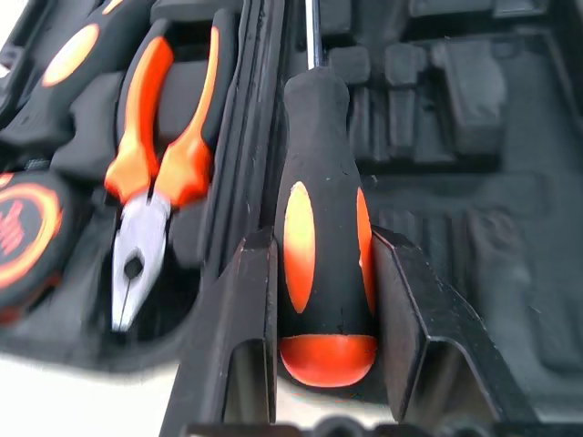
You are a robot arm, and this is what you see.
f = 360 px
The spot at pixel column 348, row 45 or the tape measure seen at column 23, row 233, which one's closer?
the tape measure seen at column 23, row 233

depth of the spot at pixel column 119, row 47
about 17.9 cm

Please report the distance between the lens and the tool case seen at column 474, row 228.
about 12.6 cm

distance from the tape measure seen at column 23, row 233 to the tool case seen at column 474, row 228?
about 17.1 cm

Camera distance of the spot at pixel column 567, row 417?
about 10.3 cm

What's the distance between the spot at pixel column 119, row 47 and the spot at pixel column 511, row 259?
about 19.8 cm

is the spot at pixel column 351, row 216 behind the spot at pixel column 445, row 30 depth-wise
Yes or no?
no

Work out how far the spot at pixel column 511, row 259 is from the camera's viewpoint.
about 12.0 cm

